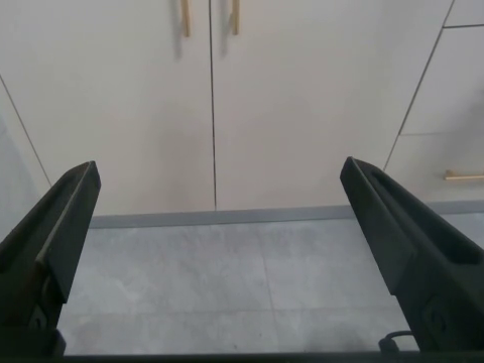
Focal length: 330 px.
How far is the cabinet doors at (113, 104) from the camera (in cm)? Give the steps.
True span: about 37.0 cm
Edges: (16, 108), (210, 101)
Span in pixels = sqrt((210 - 16)^2 + (108 - 101)^2) = 194 px
Distance from the camera = focal length * true span / span in pixels = 330 * 37.0 / 194 = 62.9 cm
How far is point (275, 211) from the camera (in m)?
0.91
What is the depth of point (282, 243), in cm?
88.7
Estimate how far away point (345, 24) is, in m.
0.52
